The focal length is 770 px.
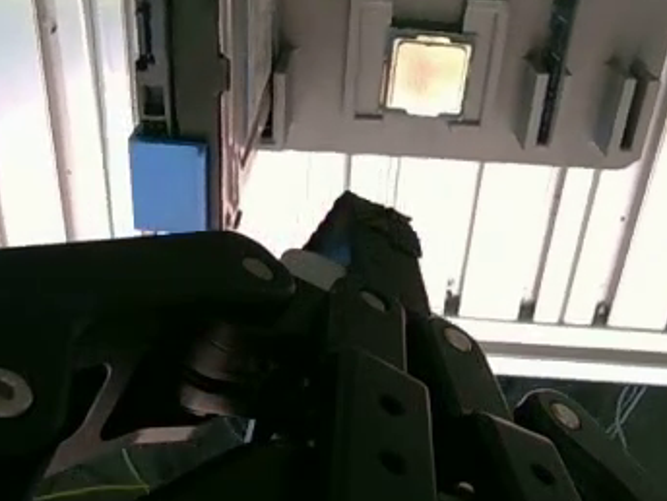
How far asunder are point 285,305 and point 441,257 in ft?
0.95

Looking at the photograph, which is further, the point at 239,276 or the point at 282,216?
the point at 282,216

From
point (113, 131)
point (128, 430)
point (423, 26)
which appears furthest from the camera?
point (113, 131)

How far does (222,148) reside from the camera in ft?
0.67

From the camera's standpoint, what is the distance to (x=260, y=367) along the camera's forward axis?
114mm

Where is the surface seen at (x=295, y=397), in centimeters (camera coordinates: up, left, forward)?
(-2.2, 0.6, 11.3)

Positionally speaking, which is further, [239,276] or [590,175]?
[590,175]

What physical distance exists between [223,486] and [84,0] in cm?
30.8

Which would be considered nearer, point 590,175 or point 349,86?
point 349,86

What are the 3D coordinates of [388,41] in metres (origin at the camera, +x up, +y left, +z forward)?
(0.087, -0.023, 0.328)

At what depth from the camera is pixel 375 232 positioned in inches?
6.38

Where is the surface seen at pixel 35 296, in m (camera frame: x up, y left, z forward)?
(-0.005, 0.034, 0.088)

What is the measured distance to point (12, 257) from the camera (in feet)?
0.30

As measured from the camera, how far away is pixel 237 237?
4.70 inches

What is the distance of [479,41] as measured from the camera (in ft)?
1.08

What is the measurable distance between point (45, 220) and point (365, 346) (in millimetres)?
322

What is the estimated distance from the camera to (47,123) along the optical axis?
0.37m

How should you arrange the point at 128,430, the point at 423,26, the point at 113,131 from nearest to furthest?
the point at 128,430 < the point at 423,26 < the point at 113,131

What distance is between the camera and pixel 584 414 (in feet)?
0.42

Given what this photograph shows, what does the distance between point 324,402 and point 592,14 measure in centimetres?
28.3

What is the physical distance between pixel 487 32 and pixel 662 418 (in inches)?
54.51

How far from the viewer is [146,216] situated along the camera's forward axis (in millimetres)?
211

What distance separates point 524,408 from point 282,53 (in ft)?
0.79
